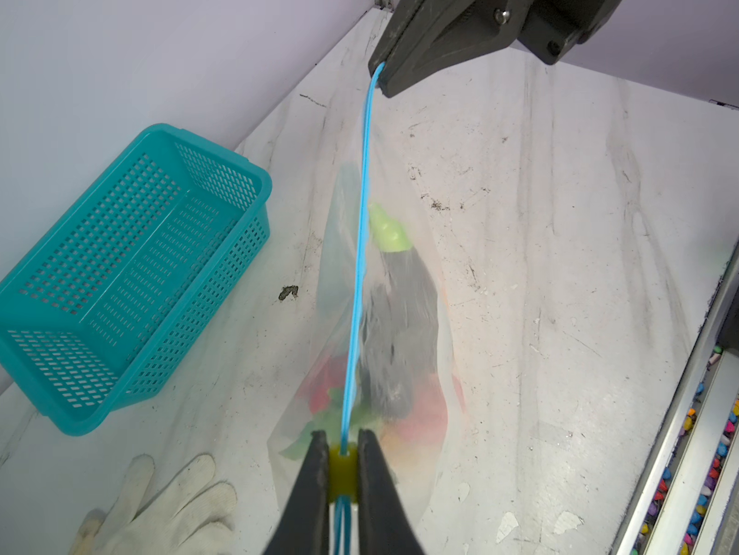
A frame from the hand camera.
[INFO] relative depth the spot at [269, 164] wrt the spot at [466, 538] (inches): 8.6
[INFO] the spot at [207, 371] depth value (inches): 16.4
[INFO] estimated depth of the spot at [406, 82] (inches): 6.1
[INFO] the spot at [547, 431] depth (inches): 14.0
